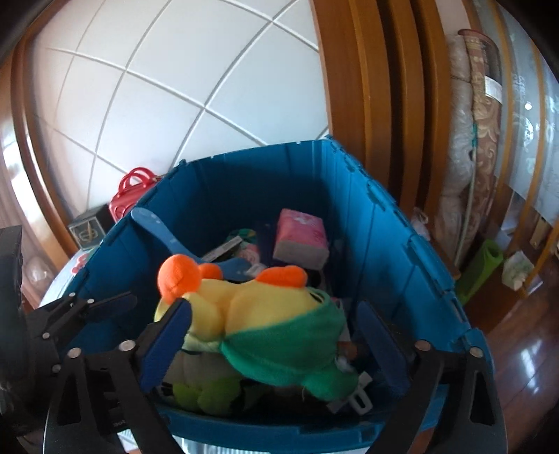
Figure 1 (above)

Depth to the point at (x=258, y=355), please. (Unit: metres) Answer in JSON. {"estimate_m": 0.133}
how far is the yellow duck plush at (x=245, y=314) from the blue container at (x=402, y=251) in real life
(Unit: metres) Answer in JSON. {"estimate_m": 0.145}
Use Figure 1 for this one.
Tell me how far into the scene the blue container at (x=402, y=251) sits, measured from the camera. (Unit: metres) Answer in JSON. {"estimate_m": 0.171}
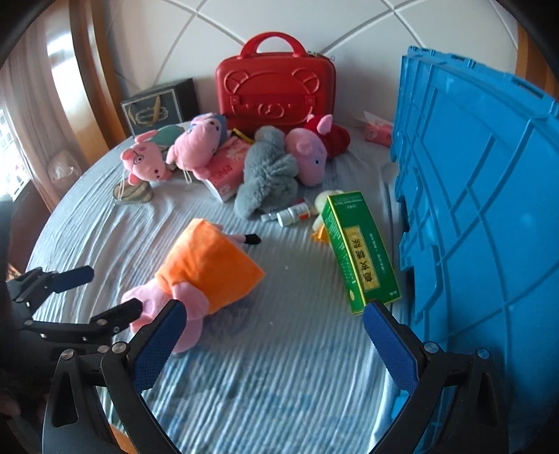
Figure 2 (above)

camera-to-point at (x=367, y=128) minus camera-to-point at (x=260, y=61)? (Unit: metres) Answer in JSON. {"estimate_m": 0.142}
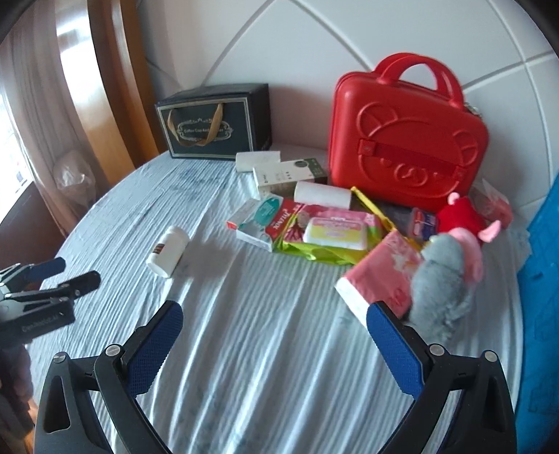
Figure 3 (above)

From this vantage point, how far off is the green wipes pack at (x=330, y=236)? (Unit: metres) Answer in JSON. {"estimate_m": 0.327}
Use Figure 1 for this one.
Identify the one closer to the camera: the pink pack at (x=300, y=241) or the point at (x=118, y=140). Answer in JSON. {"estimate": "pink pack at (x=300, y=241)"}
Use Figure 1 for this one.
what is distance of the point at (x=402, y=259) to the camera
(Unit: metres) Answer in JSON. {"estimate_m": 0.172}
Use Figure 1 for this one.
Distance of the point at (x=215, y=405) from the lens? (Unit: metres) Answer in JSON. {"estimate_m": 0.171}
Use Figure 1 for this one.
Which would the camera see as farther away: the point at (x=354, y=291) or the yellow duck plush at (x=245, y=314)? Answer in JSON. {"estimate": "point at (x=354, y=291)"}
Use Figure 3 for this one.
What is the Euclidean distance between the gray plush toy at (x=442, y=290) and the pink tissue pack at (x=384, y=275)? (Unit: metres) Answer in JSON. {"estimate_m": 0.078}
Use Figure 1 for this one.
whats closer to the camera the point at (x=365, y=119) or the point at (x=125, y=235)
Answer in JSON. {"estimate": "point at (x=125, y=235)"}
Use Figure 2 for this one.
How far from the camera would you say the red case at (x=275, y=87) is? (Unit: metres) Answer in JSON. {"estimate_m": 0.411}
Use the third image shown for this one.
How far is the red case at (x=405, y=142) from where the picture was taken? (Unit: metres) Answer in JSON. {"estimate_m": 0.299}
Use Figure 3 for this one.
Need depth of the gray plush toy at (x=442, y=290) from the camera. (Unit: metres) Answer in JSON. {"estimate_m": 0.199}
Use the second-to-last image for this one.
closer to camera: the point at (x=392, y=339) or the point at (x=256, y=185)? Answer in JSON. {"estimate": "point at (x=392, y=339)"}
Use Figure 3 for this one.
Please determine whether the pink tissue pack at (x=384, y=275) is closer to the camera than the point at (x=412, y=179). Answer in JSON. {"estimate": true}
